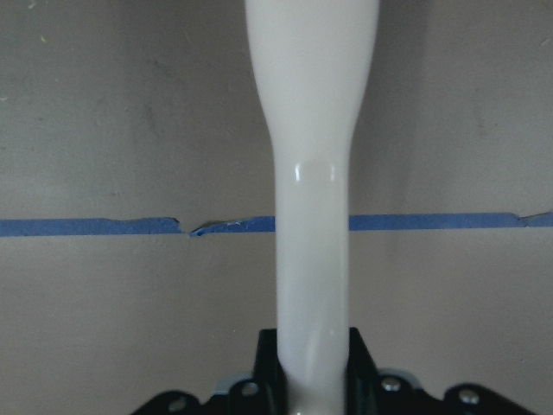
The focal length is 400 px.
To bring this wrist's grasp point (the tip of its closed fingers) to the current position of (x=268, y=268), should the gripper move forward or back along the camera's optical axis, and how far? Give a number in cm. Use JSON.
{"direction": "forward", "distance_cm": 7.0}

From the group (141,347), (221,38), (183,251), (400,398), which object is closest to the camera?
(400,398)

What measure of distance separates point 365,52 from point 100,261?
0.17 metres

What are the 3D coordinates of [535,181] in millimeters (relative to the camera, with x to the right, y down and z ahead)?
(140, -15, 217)

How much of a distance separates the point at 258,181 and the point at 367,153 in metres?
0.06

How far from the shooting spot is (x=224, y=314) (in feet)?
0.80

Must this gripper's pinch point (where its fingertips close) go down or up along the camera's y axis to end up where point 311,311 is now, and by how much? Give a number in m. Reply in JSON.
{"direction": "up", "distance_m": 0.026}

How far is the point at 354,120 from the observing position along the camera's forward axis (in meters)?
0.13

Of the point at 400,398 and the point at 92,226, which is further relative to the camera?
the point at 92,226

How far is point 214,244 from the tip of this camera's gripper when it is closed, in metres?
0.09

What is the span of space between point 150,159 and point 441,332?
21.1 cm

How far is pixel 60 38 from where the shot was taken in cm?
16.8

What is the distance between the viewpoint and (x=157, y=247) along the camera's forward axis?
0.22 m

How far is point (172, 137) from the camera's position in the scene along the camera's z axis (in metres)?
0.19

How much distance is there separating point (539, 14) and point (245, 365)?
0.821 ft

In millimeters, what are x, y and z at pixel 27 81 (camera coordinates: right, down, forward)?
(-110, -56, 175)

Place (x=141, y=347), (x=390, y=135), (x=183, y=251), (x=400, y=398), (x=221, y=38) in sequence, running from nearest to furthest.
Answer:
(x=400, y=398) < (x=221, y=38) < (x=390, y=135) < (x=183, y=251) < (x=141, y=347)

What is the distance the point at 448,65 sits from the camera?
0.18 metres

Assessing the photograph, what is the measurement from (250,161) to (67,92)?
0.09m

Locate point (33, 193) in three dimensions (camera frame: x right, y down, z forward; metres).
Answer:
(-0.122, -0.008, 0.199)

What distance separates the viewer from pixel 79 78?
0.18 meters

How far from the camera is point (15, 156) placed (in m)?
0.19

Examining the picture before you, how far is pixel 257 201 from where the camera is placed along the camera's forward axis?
0.688ft

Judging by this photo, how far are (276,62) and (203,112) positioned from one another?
73 mm

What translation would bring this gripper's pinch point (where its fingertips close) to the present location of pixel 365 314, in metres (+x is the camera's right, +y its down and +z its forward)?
(0.042, 0.008, 0.091)

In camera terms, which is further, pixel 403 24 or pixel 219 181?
pixel 219 181
